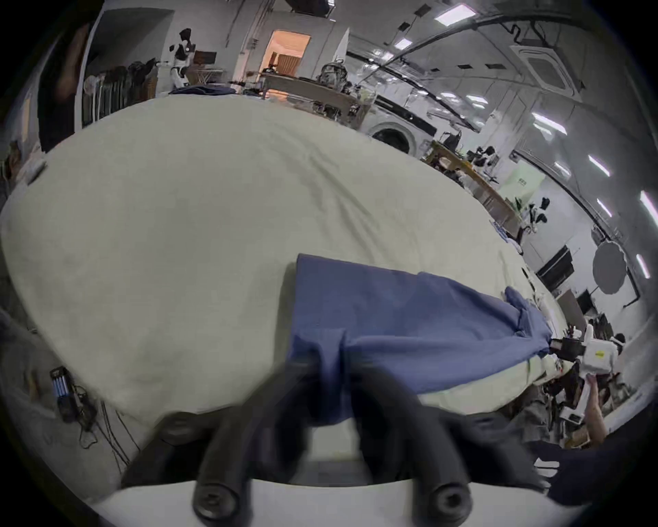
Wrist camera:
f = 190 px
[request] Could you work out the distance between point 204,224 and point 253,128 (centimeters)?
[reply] Just about 34.2 centimeters.
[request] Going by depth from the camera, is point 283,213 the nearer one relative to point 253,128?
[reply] Yes.
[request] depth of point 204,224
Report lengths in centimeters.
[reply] It's about 16.3 centimeters away.
